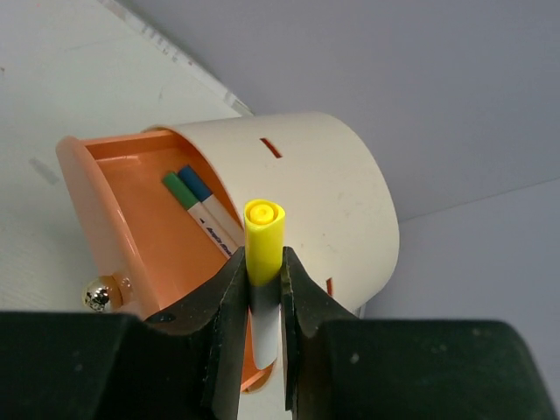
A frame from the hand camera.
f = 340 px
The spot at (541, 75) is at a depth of 407 mm.
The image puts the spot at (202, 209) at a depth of 269 mm.
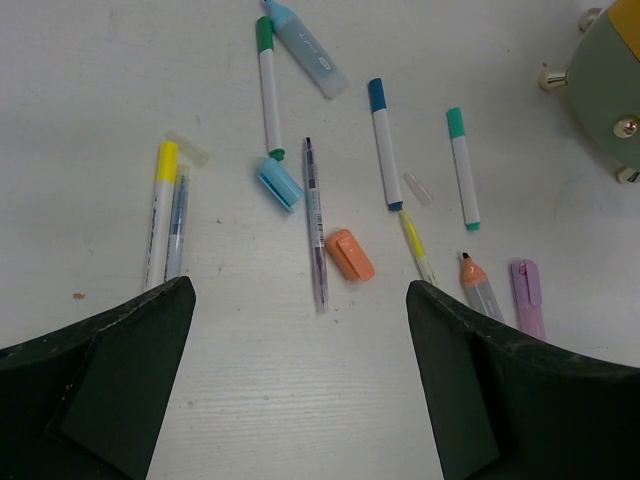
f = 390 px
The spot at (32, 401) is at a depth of 67 mm.
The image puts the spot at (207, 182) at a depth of 298 mm.
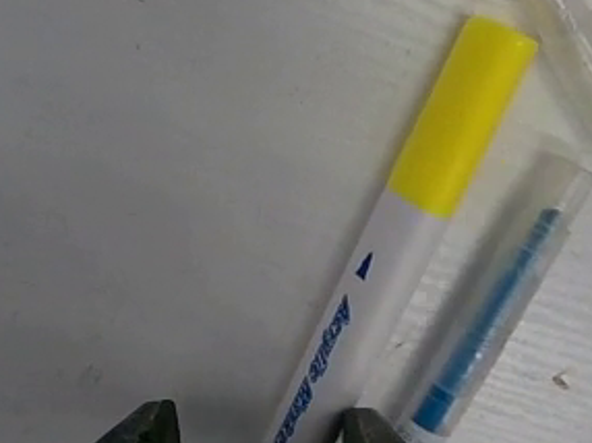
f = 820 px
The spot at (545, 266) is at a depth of 147 mm.
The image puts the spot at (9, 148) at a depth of 138 mm.
